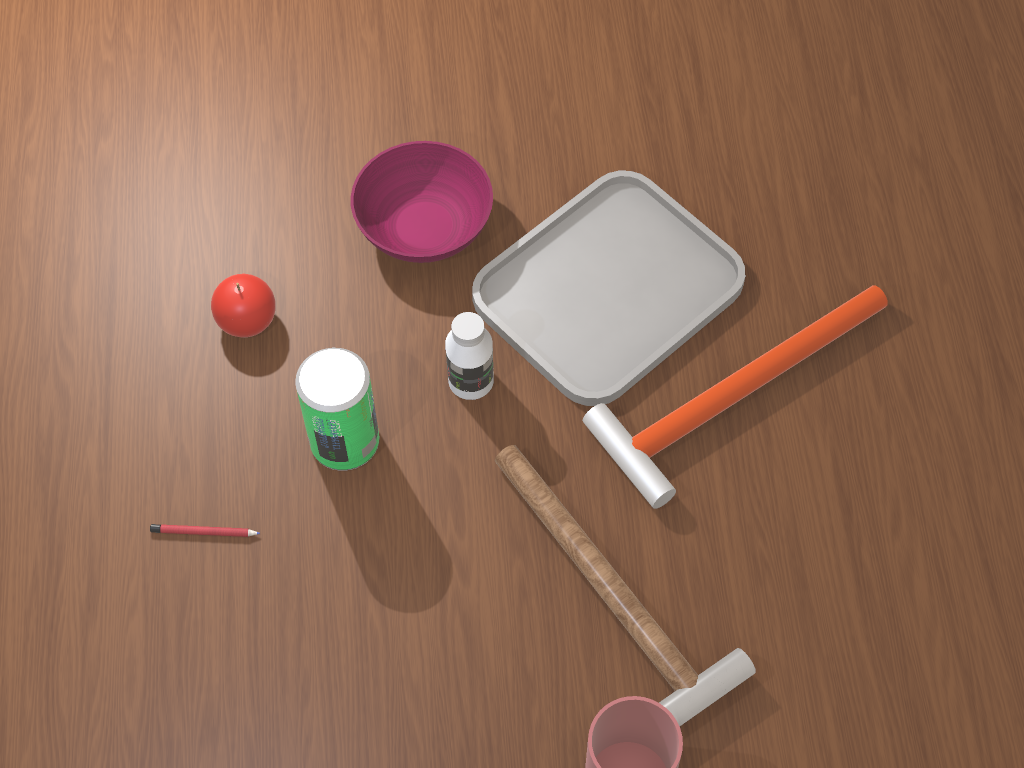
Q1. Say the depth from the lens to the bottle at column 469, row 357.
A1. Approx. 1.58 metres.

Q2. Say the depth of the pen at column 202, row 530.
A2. Approx. 1.57 metres.

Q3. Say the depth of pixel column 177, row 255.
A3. Approx. 1.73 metres.

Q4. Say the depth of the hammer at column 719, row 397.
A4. Approx. 1.62 metres.

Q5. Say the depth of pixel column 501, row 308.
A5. Approx. 1.70 metres.

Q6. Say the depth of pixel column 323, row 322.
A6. Approx. 1.69 metres.

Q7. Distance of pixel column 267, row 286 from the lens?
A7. Approx. 1.66 metres.

